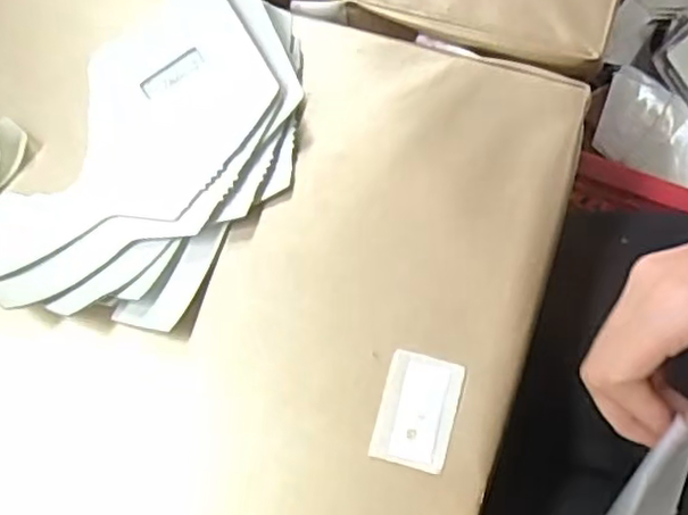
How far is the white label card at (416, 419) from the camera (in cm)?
35.7
